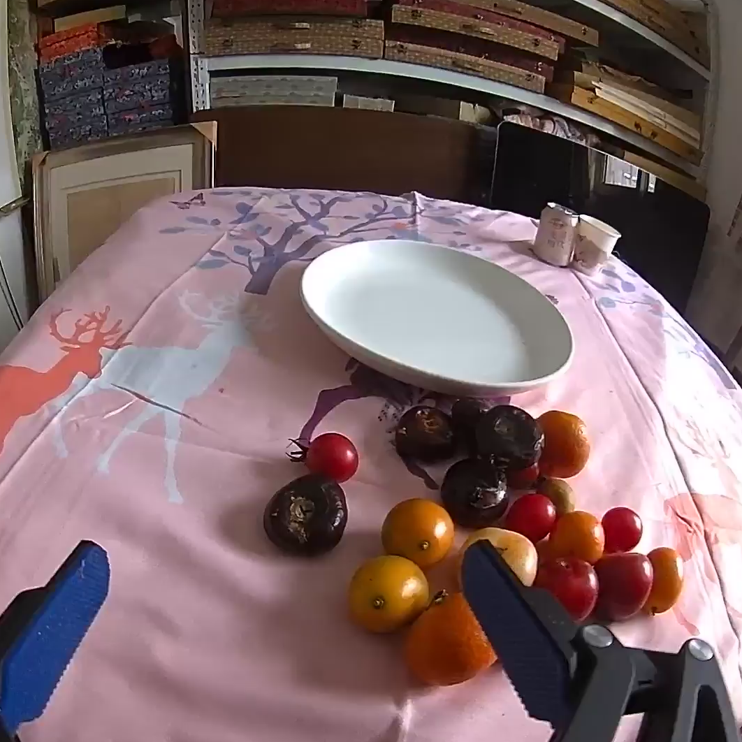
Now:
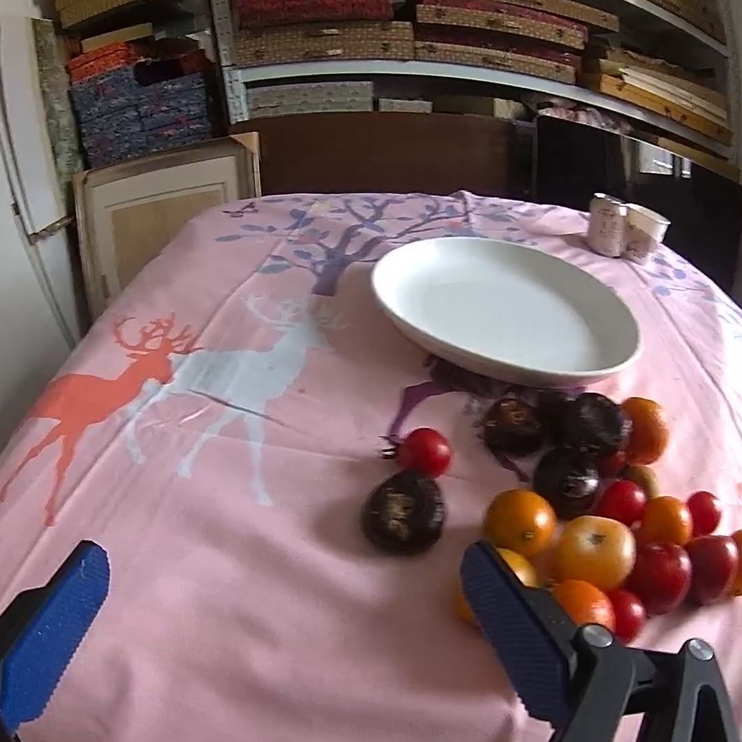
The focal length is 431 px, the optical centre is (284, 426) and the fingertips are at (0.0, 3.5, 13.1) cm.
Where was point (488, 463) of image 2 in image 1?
[397, 469]
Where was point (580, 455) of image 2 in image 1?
[491, 467]
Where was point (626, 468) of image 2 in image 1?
[541, 480]
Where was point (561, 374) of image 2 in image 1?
[480, 384]
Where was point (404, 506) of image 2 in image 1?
[303, 510]
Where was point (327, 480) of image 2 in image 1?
[235, 480]
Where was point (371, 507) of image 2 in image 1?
[273, 508]
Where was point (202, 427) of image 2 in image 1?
[124, 423]
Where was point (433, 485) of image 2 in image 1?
[337, 489]
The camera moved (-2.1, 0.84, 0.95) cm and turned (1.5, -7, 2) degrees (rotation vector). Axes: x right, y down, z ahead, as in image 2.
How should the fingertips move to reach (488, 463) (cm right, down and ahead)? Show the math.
In image 1: (397, 469)
Lens distortion: too large to triangulate
Estimated depth ~ 23.9 cm
Right of the camera ~ 12.3 cm
Down from the camera ~ 2.3 cm
From the fingertips = (right, down, depth) - fingertips = (12.3, 2.3, 23.9) - (0.0, 3.5, 13.1) = (12.3, -1.2, 10.8) cm
Between the fingers? no
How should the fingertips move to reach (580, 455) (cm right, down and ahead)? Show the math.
In image 1: (491, 467)
Lens distortion: too large to triangulate
Estimated depth ~ 19.8 cm
Right of the camera ~ 16.5 cm
Down from the camera ~ 1.6 cm
From the fingertips = (right, down, depth) - fingertips = (16.5, 1.6, 19.8) - (0.0, 3.5, 13.1) = (16.5, -1.9, 6.7) cm
Between the fingers? no
